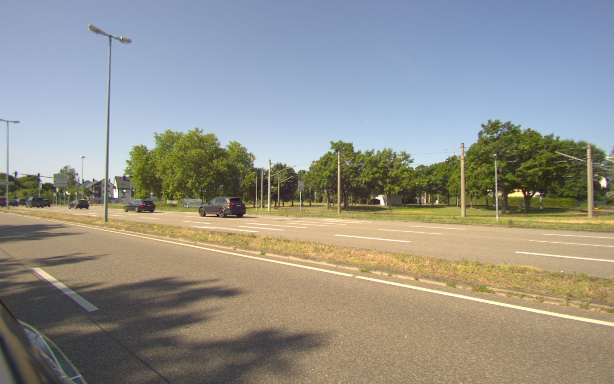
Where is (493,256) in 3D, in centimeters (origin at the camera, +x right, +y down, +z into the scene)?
(470, 156, 782)

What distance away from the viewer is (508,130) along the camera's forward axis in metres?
41.1

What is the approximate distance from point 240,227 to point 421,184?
2689 inches

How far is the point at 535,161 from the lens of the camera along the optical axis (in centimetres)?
4208

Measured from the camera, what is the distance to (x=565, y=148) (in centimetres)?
4208

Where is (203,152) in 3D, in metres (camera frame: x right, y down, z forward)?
(-17.00, -6.40, 55.04)

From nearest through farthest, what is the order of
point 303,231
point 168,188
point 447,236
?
1. point 447,236
2. point 303,231
3. point 168,188

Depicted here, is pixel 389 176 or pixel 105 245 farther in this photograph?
pixel 389 176

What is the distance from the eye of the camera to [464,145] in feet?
99.9

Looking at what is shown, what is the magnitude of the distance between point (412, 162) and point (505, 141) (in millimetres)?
11482

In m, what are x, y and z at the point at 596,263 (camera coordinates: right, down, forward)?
(6.40, 1.54, 6.93)

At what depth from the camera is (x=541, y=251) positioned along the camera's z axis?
894 centimetres

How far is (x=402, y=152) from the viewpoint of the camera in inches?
1638

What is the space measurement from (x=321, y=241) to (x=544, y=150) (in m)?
44.6

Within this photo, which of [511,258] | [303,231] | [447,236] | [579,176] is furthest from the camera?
[579,176]

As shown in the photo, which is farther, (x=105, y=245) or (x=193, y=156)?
(x=193, y=156)

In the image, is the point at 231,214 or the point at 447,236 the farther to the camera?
the point at 231,214

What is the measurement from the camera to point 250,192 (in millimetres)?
75284

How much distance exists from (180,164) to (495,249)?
54938 millimetres

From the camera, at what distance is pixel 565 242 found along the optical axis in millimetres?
11201

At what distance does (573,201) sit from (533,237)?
7931 cm

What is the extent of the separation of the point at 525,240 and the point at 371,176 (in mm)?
29763

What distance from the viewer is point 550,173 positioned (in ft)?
154
